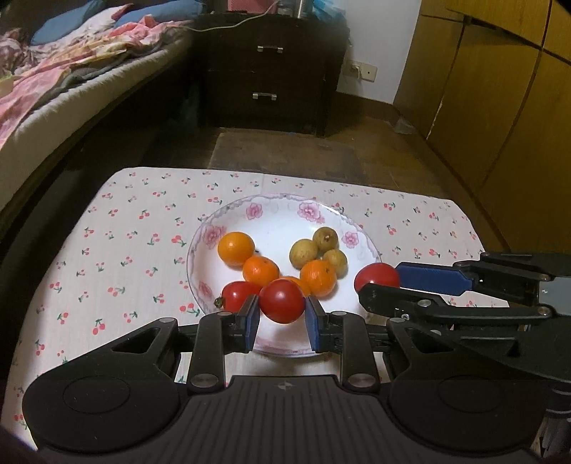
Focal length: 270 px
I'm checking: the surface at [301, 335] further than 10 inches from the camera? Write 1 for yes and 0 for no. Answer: 0
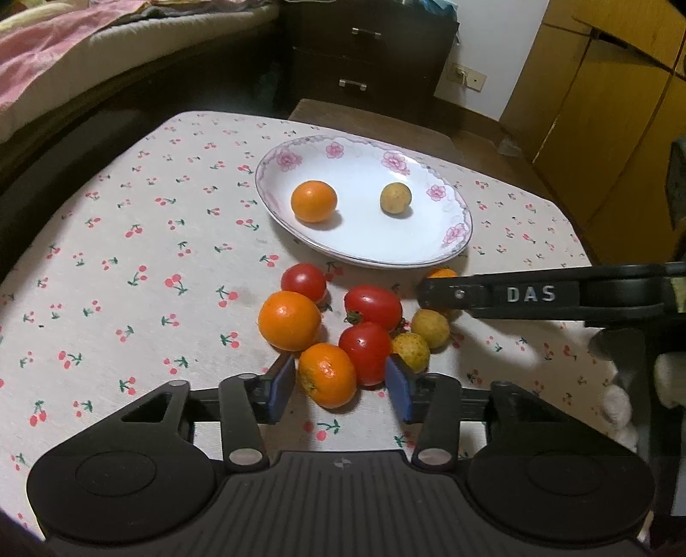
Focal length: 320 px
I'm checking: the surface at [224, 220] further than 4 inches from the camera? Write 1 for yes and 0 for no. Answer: 1
